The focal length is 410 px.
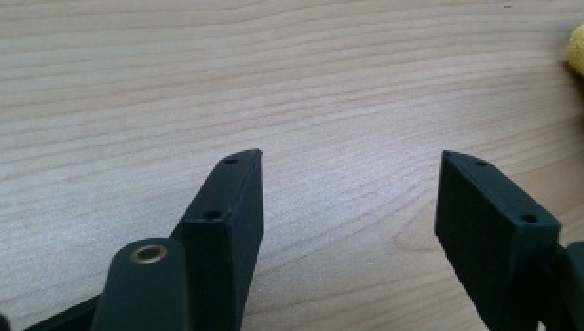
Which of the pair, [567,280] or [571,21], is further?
[571,21]

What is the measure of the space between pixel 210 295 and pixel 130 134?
0.078 metres

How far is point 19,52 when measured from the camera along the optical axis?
143mm

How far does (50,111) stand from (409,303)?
0.127 metres

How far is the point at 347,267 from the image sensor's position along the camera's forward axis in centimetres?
12.5

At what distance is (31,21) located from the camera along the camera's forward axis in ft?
0.497

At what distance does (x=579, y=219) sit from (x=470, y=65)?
83 millimetres

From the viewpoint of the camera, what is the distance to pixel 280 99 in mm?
155

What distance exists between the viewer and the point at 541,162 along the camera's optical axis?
0.548 feet

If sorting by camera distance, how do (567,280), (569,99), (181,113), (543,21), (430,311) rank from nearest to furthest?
1. (567,280)
2. (430,311)
3. (181,113)
4. (569,99)
5. (543,21)

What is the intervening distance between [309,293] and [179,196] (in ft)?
0.157

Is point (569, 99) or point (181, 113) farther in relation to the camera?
point (569, 99)

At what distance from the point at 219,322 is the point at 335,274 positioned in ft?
0.176

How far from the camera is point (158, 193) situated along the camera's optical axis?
126mm

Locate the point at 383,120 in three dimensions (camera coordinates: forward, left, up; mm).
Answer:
(161, -36, 18)

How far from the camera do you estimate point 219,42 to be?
0.542 feet

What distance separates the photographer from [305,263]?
0.123 meters

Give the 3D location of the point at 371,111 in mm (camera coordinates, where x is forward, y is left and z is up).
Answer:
(162, -32, 21)

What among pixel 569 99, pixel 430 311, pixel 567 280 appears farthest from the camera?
pixel 569 99

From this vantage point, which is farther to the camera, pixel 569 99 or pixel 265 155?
pixel 569 99

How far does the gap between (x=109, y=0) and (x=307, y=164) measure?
103 millimetres

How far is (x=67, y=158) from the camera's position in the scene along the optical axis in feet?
0.413

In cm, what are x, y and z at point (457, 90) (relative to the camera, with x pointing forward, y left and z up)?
(18.1, -7.4, 3.4)
